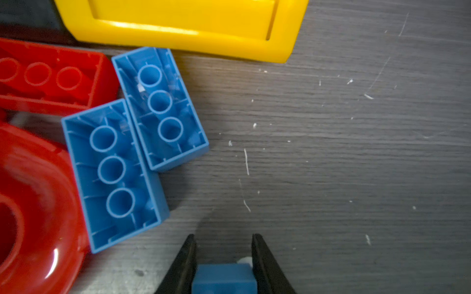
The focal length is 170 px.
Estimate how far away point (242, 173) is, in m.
0.109
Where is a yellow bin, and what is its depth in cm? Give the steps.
Location: (244, 29)
Opposite edges: (70, 31), (298, 31)
Size in pixels = 298 - 70 = 228 px
Real size: about 11.5 cm
Distance = focal length * real size / size in pixels = 170 * 11.5 / 228 = 8.6 cm
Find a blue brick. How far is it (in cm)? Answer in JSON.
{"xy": [123, 201], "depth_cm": 8.5}
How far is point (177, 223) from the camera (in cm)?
10.0
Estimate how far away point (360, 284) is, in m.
0.103
